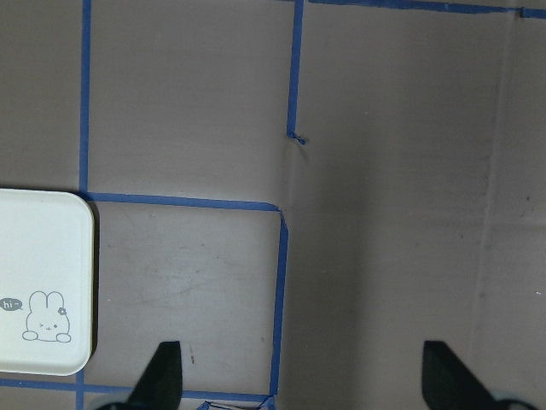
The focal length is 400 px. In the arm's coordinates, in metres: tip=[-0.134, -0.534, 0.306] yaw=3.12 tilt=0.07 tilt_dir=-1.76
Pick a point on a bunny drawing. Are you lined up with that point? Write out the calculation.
Bunny drawing: at (48, 325)
Spot straight below the gripper: (284, 242)
Error right in the picture ≈ -0.291 m
Error up in the picture ≈ -0.096 m
Picture right, in the arm's axes = (cos(yaw), sin(yaw)) = (cos(3.12), sin(3.12)) = (-1.000, 0.022)
Picture up, in the arm's axes = (-sin(yaw), cos(yaw)) = (-0.022, -1.000)
Move = error right × picture right + error up × picture up = -0.291 × (-1.000, 0.022) + (-0.096) × (-0.022, -1.000) = (0.293, 0.090) m
Goal = tip + move = (-0.134, -0.534) + (0.293, 0.090) = (0.159, -0.444) m
Length of the move = √(0.293² + 0.090²) = 0.307 m
Lined up (within 0.02 m)? 0.307 ≥ 0.02, so no
